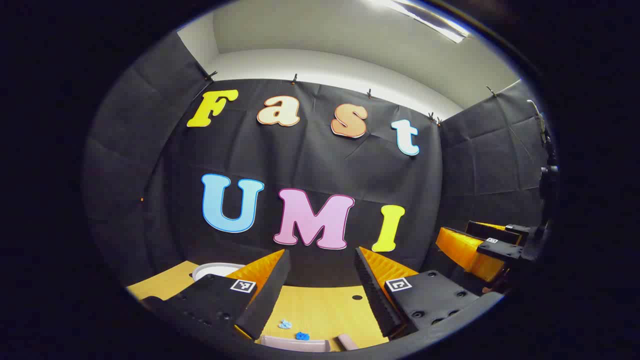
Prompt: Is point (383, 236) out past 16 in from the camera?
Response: Yes.

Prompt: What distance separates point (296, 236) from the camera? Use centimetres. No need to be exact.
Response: Around 71 cm.

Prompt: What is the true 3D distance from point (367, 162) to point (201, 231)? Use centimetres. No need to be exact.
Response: Around 102 cm.

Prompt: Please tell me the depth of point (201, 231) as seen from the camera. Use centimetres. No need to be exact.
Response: Around 65 cm.

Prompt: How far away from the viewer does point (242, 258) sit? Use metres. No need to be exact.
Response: Around 0.66 m.

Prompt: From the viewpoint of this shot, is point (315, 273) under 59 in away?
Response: Yes.

